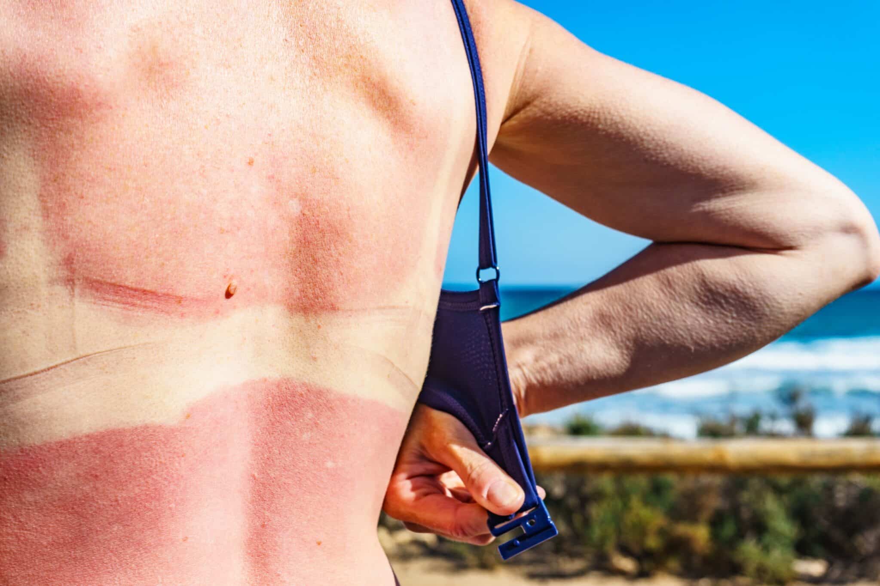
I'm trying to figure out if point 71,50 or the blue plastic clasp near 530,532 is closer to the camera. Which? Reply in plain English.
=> Point 71,50 is nearer the lens.
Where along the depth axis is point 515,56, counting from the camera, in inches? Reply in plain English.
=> Close to 21.1 in.
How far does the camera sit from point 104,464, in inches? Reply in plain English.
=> Point 104,464 sits about 17.6 in away.
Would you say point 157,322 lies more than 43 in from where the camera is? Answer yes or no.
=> no
